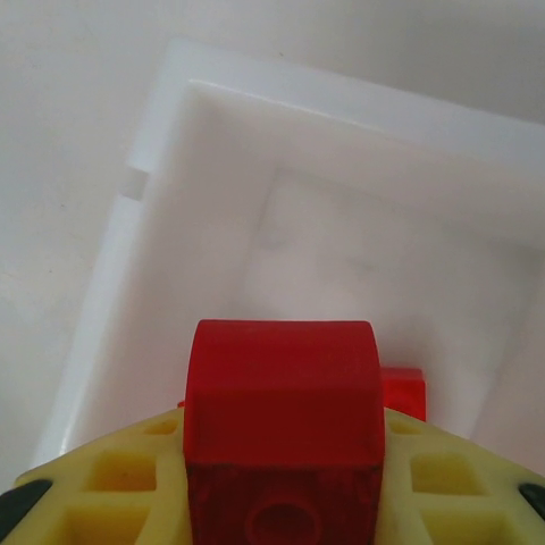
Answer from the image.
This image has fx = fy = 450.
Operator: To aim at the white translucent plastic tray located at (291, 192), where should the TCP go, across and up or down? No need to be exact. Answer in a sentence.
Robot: That's 0 in to the right and 1 in up.
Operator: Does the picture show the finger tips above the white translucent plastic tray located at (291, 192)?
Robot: No.
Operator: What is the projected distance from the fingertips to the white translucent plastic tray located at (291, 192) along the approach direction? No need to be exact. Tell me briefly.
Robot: 4 in more.
